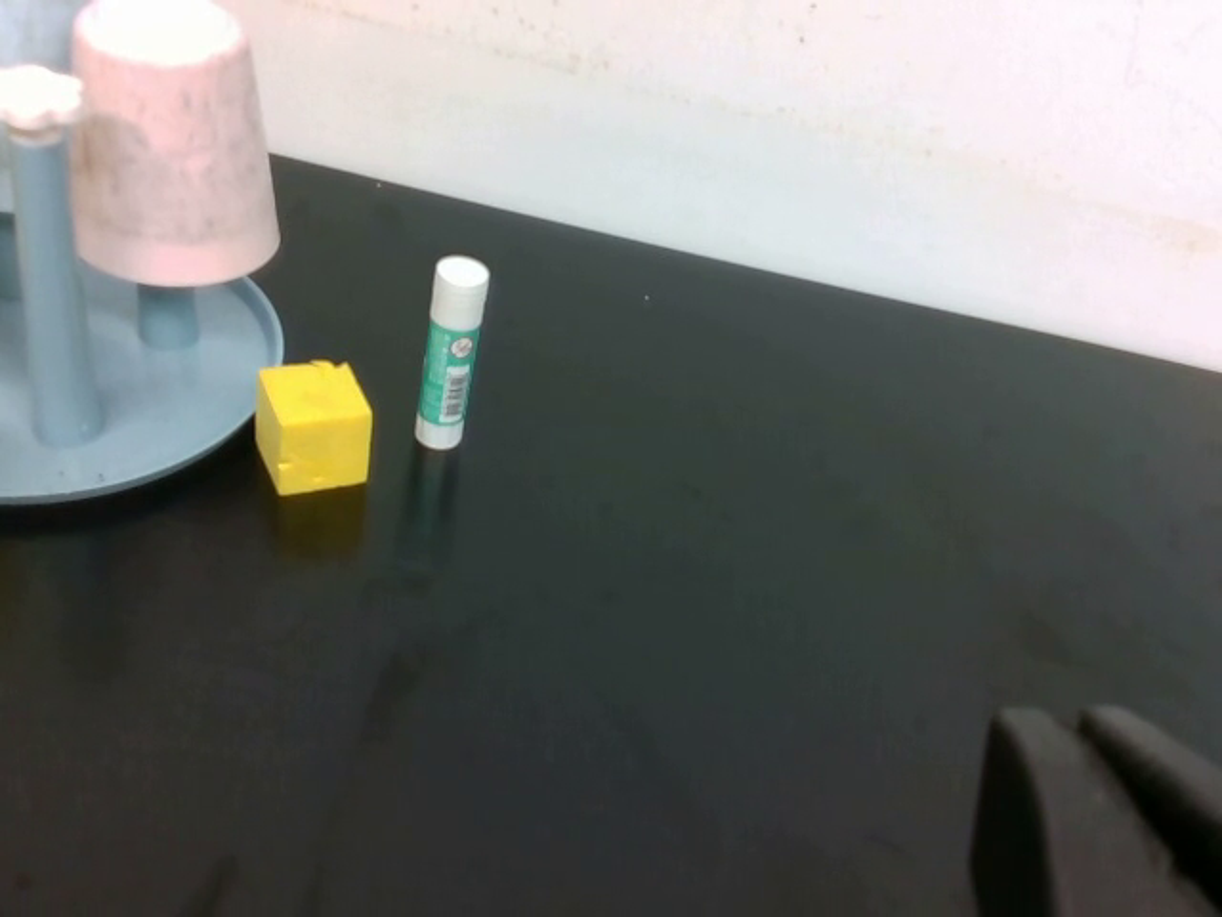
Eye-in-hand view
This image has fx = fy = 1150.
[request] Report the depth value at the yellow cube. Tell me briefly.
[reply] Looks like 0.363 m.
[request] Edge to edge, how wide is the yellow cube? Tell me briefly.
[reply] roughly 0.038 m
